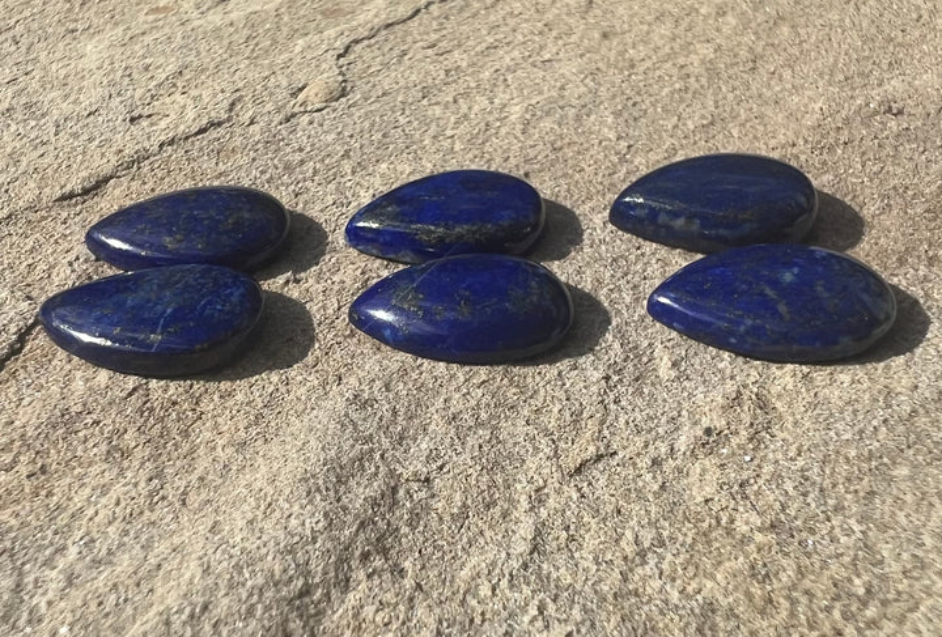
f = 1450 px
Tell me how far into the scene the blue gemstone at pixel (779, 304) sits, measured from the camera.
181 mm
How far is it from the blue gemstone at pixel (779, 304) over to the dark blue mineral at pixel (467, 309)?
39 mm
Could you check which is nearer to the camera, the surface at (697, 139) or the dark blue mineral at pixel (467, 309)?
the dark blue mineral at pixel (467, 309)
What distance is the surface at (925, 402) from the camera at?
177 mm
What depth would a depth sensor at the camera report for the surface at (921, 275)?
196 mm
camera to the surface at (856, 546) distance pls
162 mm
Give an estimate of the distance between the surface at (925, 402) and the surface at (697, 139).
62 mm
